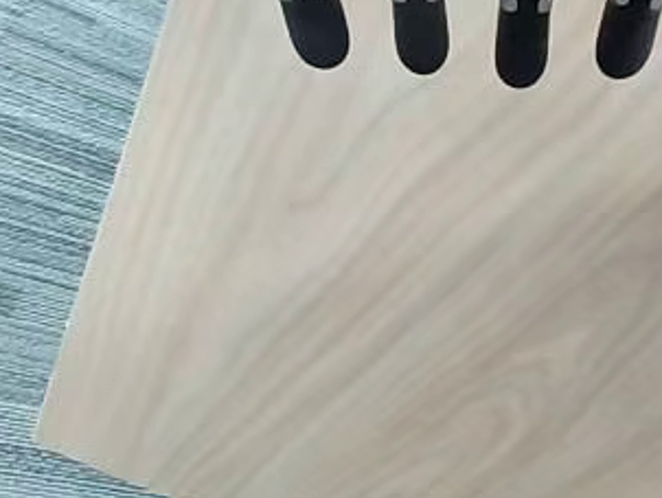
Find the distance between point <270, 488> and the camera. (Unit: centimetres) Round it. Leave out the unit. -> 42
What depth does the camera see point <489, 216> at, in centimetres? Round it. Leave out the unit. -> 25
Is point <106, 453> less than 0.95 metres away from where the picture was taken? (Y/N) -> Y
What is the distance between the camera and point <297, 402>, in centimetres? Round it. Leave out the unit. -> 36
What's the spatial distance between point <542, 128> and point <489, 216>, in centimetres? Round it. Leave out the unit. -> 4
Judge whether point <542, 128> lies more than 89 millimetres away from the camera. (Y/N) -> Y
